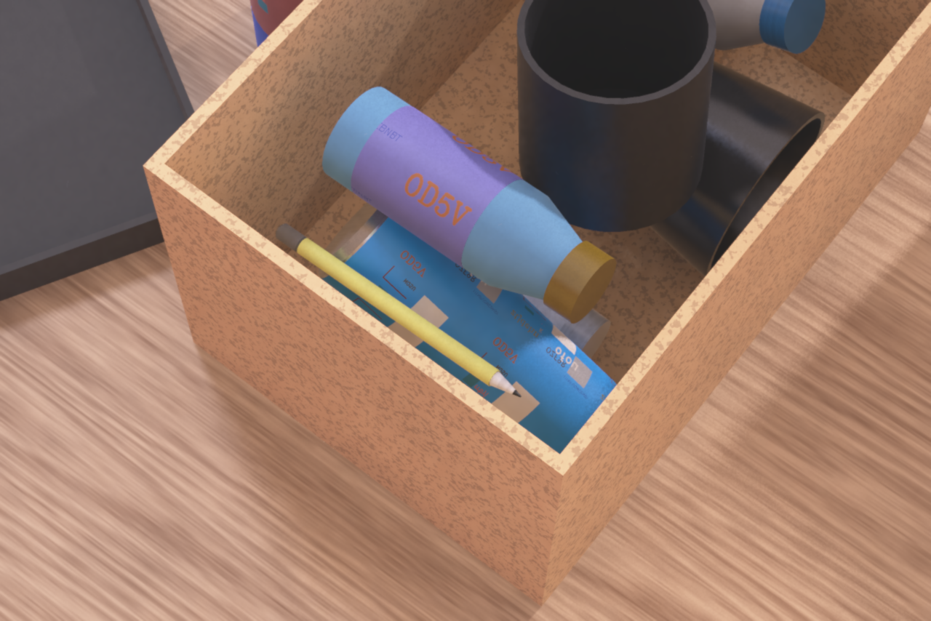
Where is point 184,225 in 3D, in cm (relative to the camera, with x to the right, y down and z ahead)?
(-11.0, -3.3, 78.5)

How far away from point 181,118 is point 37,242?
92 millimetres

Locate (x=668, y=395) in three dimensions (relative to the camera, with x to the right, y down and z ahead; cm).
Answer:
(8.1, 3.4, 80.6)

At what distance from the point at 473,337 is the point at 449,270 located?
29 millimetres

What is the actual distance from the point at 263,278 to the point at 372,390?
0.206 ft

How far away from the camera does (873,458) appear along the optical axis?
898 mm

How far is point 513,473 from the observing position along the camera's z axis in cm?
74.9

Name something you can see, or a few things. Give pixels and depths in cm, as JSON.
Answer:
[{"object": "pen", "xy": [393, 308], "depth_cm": 80.3}]

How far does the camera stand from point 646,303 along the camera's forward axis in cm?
92.4

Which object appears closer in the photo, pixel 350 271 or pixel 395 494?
pixel 350 271

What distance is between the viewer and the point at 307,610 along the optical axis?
0.866 meters

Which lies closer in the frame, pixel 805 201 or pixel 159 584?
pixel 805 201

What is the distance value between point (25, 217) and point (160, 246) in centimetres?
6.5

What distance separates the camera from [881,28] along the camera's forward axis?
2.994 feet

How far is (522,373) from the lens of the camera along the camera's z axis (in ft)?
2.727

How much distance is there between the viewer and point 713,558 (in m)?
0.878

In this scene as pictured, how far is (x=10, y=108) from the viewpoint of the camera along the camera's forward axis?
0.963 meters
